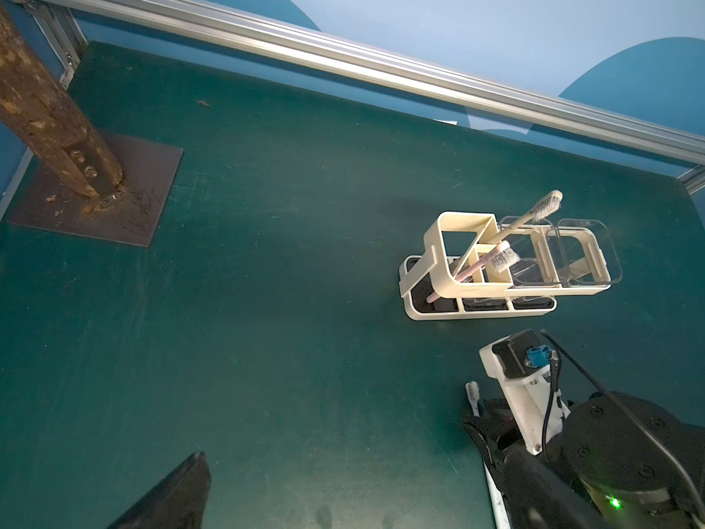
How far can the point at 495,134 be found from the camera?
55.6 centimetres

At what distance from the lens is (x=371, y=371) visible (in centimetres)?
34.1

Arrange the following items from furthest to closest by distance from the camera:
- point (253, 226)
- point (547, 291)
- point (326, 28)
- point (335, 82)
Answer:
point (335, 82) → point (326, 28) → point (253, 226) → point (547, 291)

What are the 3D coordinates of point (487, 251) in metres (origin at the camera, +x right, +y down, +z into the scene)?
(0.142, -0.012, 0.311)

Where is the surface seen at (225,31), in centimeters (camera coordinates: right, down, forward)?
(-16.4, -28.1, 40.8)

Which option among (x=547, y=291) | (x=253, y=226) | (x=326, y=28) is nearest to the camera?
(x=547, y=291)

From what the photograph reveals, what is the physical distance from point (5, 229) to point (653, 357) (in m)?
0.853

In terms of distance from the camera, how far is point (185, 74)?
0.456 metres

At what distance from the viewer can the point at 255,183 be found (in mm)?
409

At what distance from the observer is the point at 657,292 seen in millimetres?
491

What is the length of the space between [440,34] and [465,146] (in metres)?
0.158

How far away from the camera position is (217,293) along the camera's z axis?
1.119 feet

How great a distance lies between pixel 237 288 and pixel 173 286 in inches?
2.66

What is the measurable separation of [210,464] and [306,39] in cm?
48.6

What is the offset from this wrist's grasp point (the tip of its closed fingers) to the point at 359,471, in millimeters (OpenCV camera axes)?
(7, 147, 207)

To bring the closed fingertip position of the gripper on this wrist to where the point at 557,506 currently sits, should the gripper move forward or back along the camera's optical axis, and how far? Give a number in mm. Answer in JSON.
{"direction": "back", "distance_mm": 26}

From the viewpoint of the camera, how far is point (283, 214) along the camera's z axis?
15.67 inches

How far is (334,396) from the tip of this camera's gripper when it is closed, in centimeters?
24.6

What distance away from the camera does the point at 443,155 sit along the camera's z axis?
0.505 meters

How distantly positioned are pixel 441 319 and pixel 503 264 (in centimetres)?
12.3

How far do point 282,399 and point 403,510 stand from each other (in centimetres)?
16.7

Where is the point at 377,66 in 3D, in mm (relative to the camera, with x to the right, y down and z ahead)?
(36, -260, 440)

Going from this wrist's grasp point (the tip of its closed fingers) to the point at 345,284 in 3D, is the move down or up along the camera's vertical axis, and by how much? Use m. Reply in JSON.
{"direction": "up", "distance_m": 0.031}

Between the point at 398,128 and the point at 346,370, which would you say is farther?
the point at 398,128

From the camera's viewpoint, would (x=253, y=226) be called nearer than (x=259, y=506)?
No

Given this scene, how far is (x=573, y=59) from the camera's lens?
473 millimetres

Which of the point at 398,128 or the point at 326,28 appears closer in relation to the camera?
the point at 326,28
